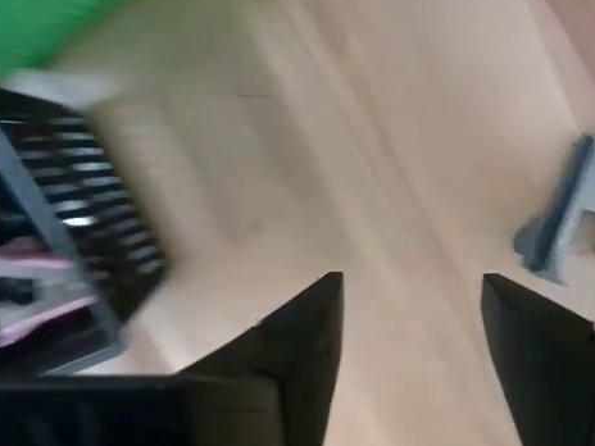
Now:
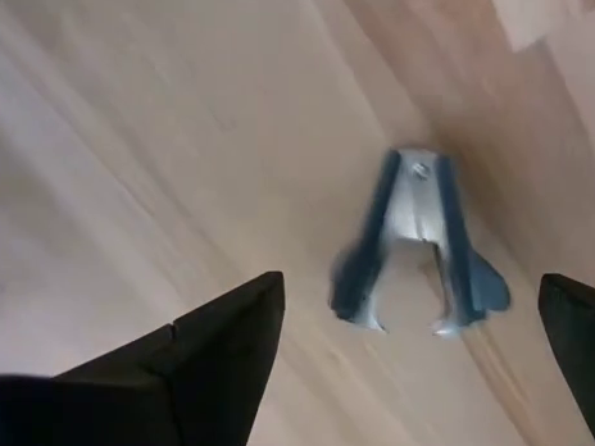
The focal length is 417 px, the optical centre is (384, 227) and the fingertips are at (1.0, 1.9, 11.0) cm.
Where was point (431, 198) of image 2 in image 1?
out of view
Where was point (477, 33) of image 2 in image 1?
out of view
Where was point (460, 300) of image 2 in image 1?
out of view
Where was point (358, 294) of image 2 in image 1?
[545, 255]
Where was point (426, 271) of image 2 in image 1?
out of view
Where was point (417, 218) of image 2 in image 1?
out of view
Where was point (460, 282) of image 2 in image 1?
out of view
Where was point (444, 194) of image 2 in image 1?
out of view
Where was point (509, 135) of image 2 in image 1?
out of view
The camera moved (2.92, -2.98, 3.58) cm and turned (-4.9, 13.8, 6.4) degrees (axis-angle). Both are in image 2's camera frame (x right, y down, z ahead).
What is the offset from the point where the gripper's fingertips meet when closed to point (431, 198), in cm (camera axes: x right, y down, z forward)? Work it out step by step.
Match in image 1: out of view, so can't triangulate
Depth ~ 12.8 cm
Right of the camera = (x - centre x) * depth / focal length = (431 - 384) * 12.8 / 417 = 1.4 cm
Down from the camera = (y - centre y) * depth / focal length = (198 - 227) * 12.8 / 417 = -0.9 cm
From the fingertips = (right, down, depth) - fingertips = (1.4, -0.9, 12.8) - (1.0, 1.9, 11.0) = (0.4, -2.8, 1.8) cm
Between the fingers? no
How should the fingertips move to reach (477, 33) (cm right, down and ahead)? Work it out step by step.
Match in image 1: out of view, so can't triangulate
Depth ~ 12.7 cm
Right of the camera = (x - centre x) * depth / focal length = (477 - 384) * 12.7 / 417 = 2.8 cm
Down from the camera = (y - centre y) * depth / focal length = (33 - 227) * 12.7 / 417 = -5.9 cm
From the fingertips = (right, down, depth) - fingertips = (2.8, -5.9, 12.7) - (1.0, 1.9, 11.0) = (1.8, -7.8, 1.7) cm
Between the fingers? no
